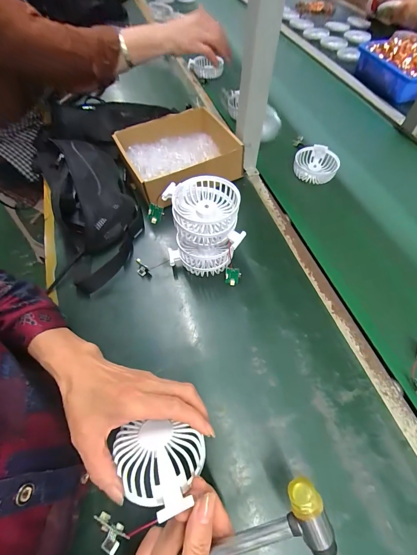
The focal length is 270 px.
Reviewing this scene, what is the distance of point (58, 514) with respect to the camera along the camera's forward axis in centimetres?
24.7

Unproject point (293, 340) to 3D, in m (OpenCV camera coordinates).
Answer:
(0.119, 0.089, 0.380)

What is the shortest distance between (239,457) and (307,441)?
0.082 meters

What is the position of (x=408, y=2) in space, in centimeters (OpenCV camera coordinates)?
(59.6, -82.0, 80.4)

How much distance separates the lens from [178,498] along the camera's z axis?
0.223m

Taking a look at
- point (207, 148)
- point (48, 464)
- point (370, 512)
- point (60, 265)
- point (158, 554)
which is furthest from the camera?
point (207, 148)

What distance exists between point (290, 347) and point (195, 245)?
7.96 inches

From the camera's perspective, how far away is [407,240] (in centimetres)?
53.9

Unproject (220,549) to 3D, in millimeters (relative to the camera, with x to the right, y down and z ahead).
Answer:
(9, 220, 218)

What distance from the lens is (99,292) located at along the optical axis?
42.5 cm

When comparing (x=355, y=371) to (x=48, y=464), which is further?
(x=355, y=371)

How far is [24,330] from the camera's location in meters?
0.302

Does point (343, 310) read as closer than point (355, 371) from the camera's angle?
No

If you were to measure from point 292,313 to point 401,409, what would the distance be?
17.3 centimetres

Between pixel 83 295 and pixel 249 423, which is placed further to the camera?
pixel 83 295

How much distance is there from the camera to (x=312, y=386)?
0.351m

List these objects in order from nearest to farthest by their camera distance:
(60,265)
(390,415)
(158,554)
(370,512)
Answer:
1. (158,554)
2. (370,512)
3. (390,415)
4. (60,265)

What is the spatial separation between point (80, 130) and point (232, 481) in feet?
2.226

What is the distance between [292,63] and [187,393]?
1.020m

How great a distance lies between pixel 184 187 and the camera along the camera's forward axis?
14.92 inches

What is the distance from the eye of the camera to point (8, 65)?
605 millimetres

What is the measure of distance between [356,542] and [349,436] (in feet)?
0.312

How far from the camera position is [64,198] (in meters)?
0.474
